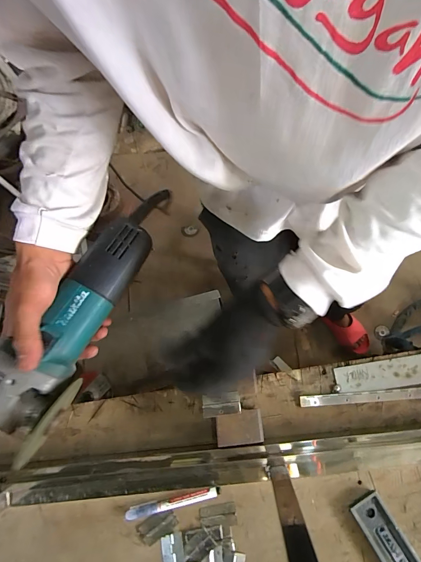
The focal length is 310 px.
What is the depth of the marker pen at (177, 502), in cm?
45.4
